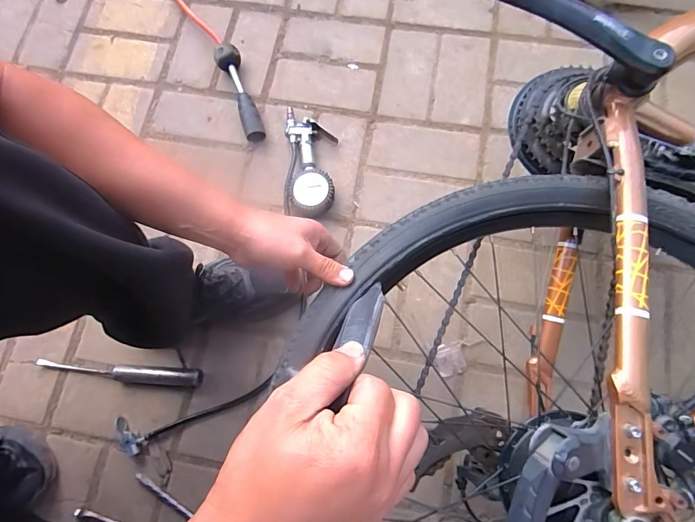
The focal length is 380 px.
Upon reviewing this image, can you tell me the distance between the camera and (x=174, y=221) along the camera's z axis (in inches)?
13.88

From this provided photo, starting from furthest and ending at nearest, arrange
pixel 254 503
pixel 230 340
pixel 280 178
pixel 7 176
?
1. pixel 280 178
2. pixel 230 340
3. pixel 7 176
4. pixel 254 503

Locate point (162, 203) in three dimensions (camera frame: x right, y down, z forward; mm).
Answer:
(-166, -51, 342)

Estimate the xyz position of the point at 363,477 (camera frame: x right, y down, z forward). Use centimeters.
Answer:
(0.7, 9.7, 17.1)

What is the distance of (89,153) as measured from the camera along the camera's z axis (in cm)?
31.9

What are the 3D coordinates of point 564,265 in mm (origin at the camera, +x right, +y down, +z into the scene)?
(261, 5, 461)

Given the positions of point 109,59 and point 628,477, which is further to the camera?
point 109,59

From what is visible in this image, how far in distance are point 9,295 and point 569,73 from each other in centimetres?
63.6

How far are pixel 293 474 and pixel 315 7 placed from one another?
2.663ft

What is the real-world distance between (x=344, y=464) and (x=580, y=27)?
456mm

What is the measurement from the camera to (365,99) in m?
0.689

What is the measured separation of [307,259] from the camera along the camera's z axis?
0.362 meters

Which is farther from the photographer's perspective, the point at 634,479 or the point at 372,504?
the point at 634,479

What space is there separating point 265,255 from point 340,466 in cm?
22.9

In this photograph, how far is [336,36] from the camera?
2.351 feet

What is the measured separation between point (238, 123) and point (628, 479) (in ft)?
2.285

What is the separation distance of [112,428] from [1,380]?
19.5 centimetres

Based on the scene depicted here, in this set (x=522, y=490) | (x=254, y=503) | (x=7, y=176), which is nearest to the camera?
(x=254, y=503)

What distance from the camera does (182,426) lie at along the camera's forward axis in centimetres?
56.1

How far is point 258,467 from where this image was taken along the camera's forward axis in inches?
6.98

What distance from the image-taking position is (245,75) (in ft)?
2.316

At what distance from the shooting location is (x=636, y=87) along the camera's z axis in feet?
1.330

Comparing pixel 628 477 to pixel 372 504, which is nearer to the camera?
pixel 372 504
